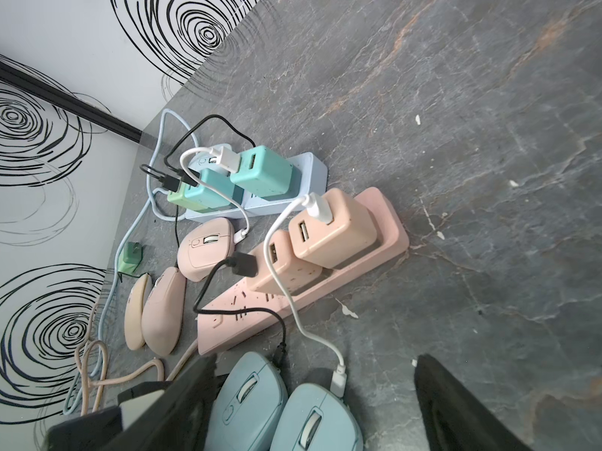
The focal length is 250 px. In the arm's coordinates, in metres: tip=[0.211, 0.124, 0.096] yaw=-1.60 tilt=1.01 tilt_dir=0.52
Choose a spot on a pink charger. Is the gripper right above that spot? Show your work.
Pink charger: pixel (288, 261)
Going straight down, the gripper lands at: (409, 349)
Offset right in the image ≈ -0.038 m
Offset up in the image ≈ 0.046 m
Image right, in the arm's axes = (cos(yaw), sin(yaw)) = (cos(-1.60), sin(-1.60)) = (-0.029, -1.000)
Image up, in the arm's axes = (-sin(yaw), cos(yaw)) = (1.000, -0.029)
Move = offset right * image right + offset up * image up = -0.038 * (-0.029, -1.000) + 0.046 * (1.000, -0.029) = (0.047, 0.037) m
New position = tip + move = (0.211, 0.124) + (0.047, 0.037) = (0.258, 0.161) m
Distance to move = sqrt(0.047^2 + 0.037^2) = 0.060 m
Lined up (within 0.02 m)? 0.060 >= 0.02, so no
